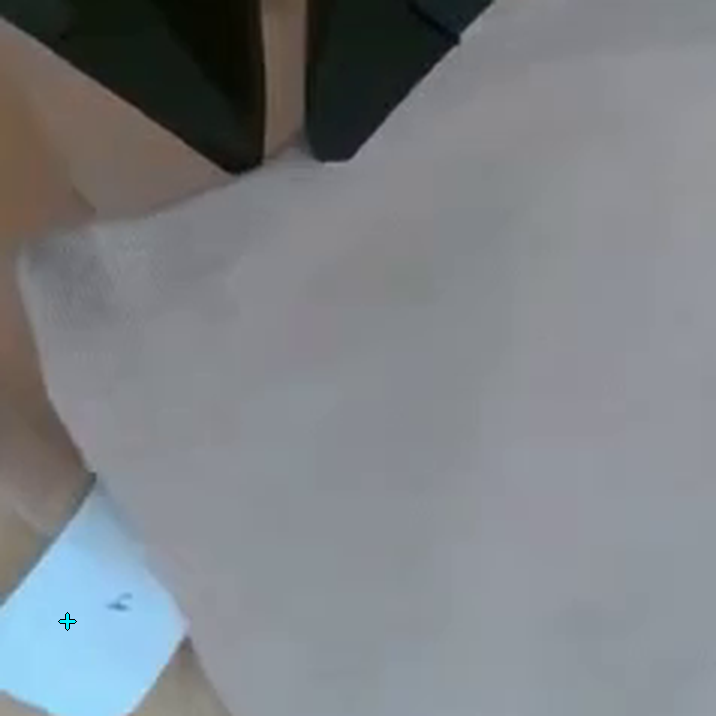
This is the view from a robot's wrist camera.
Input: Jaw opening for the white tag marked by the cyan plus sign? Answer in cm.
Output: I'd say 2.7 cm.
